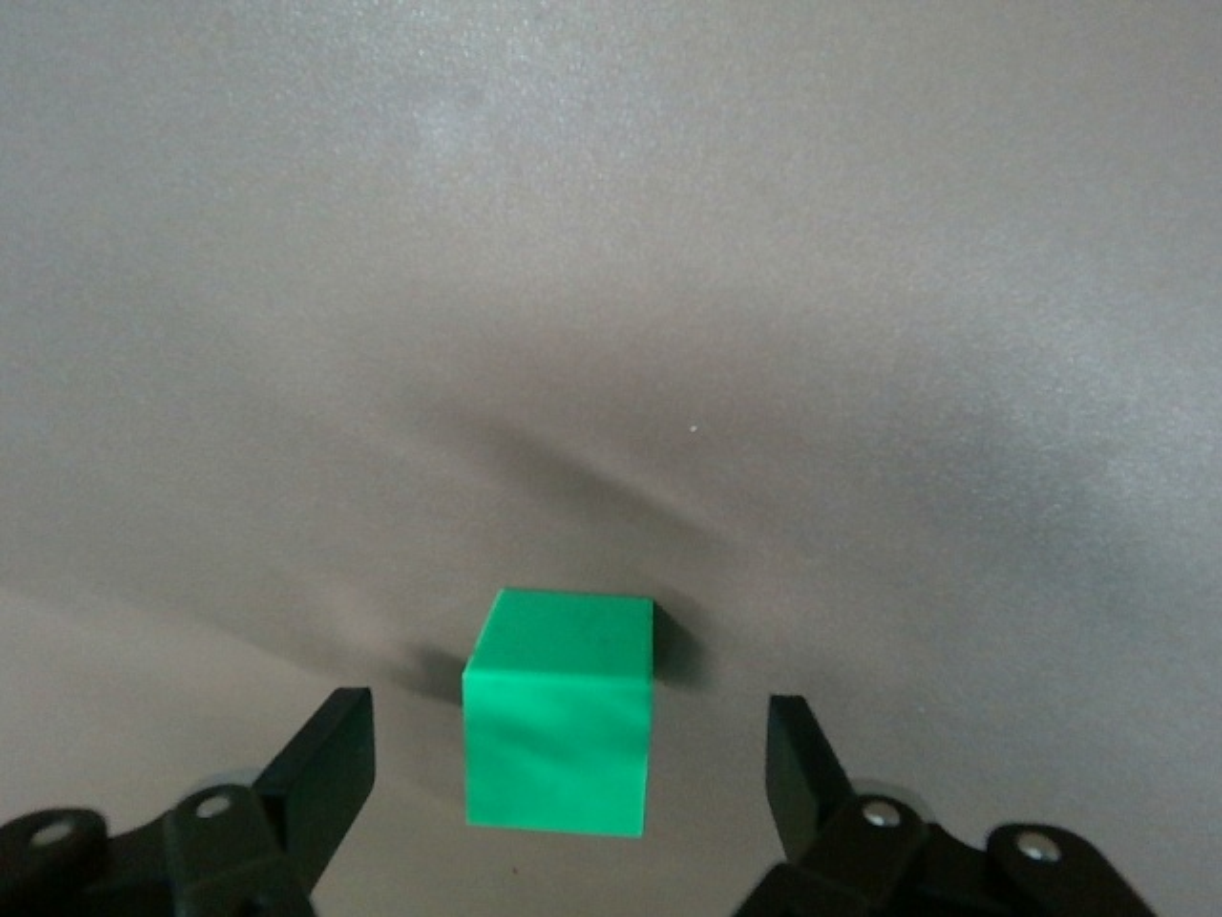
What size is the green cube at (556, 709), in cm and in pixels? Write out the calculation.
Actual size: about 4.6 cm
Edges: (548, 830), (564, 592)
Size in the image = sqrt((564 - 548)^2 + (830 - 592)^2) = 239 px
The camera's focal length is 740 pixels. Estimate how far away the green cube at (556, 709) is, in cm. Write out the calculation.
Distance from the camera = focal length * actual size / size in the image = 740 * 4.6 / 239 = 14.2 cm
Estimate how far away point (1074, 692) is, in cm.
15.4
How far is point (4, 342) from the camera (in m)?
0.149
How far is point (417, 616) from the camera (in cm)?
15.9
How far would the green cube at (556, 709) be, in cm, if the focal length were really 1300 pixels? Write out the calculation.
Distance from the camera = focal length * actual size / size in the image = 1300 * 4.6 / 239 = 25.0 cm
